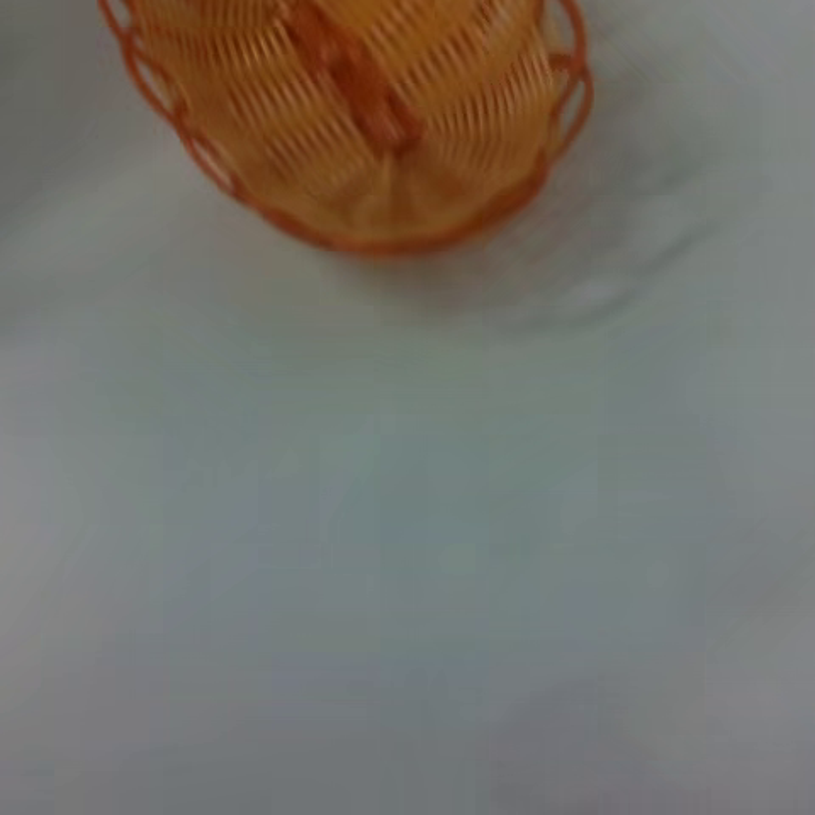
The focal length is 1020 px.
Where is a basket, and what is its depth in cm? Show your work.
Location: (382, 128)
Edges: (175, 128), (581, 128)
Apparent span = 581 − 175 = 406 px
Real span ≈ 12.9 cm
Depth = focal length × real span ÷ apparent span = 1020 × 12.9 ÷ 406 = 32.4 cm
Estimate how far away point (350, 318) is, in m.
0.32
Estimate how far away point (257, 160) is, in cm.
32.7
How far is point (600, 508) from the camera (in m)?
0.29
